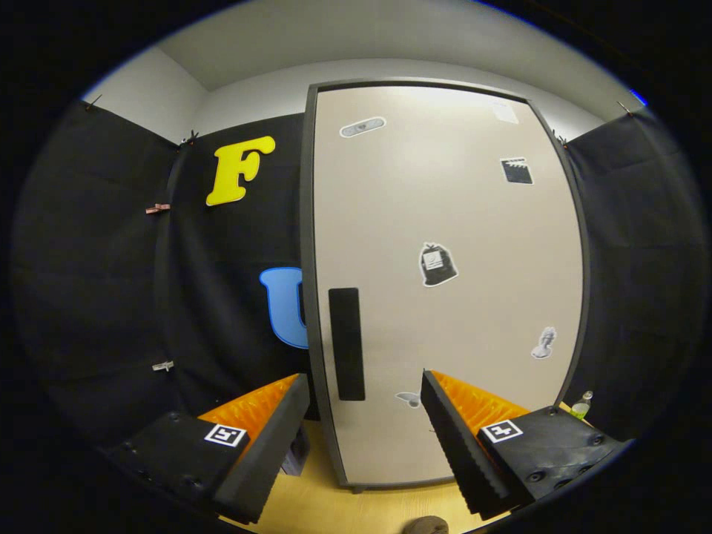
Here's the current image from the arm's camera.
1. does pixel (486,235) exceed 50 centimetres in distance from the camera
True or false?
False
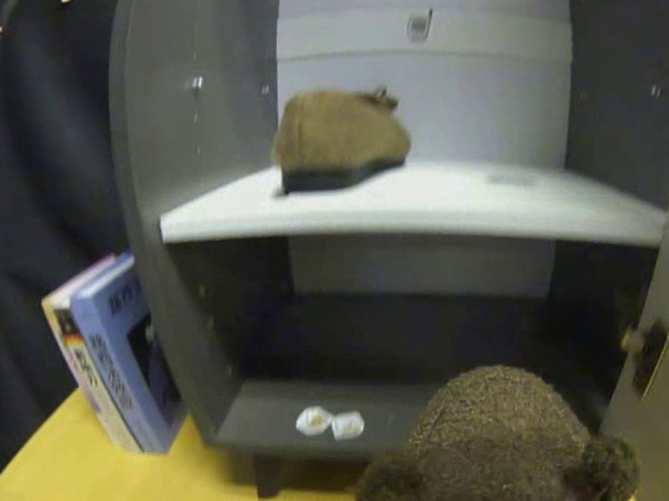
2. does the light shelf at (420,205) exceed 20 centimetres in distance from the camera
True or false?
True
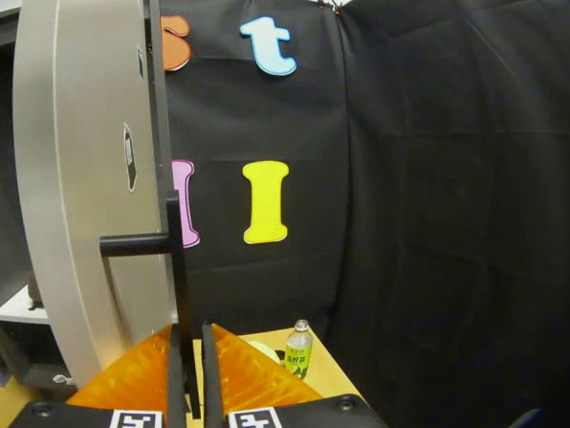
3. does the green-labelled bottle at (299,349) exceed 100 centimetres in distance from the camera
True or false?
False
